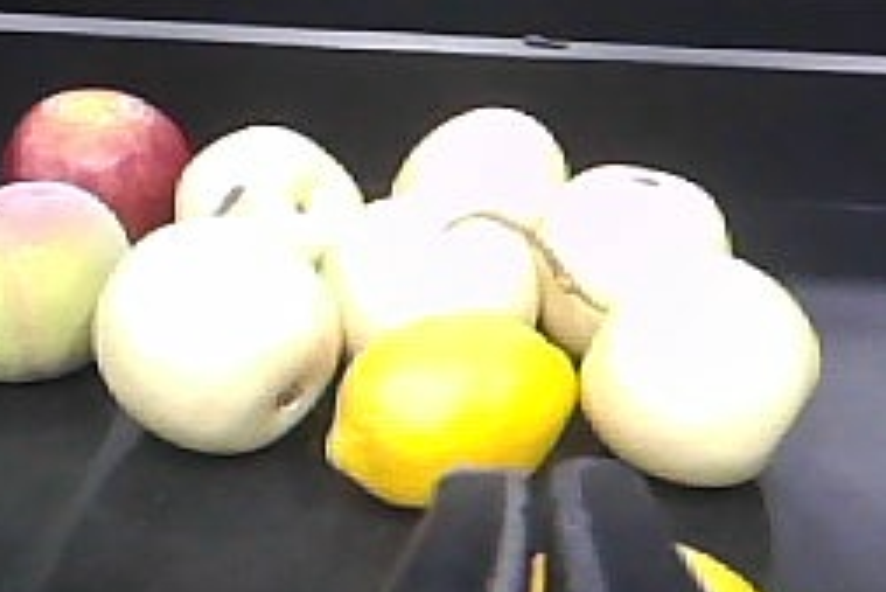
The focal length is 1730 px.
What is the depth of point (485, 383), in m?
0.579
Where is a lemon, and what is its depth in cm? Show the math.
Location: (471, 390)
Edge pixels: (326, 443), (570, 364)
Apparent size = sqrt((570 - 326)^2 + (443 - 364)^2) = 256 px
True size ≈ 8.8 cm
Depth = focal length * true size / apparent size = 1730 * 8.8 / 256 = 59.5 cm
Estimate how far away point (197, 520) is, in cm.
58.9
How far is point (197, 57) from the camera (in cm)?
81.6
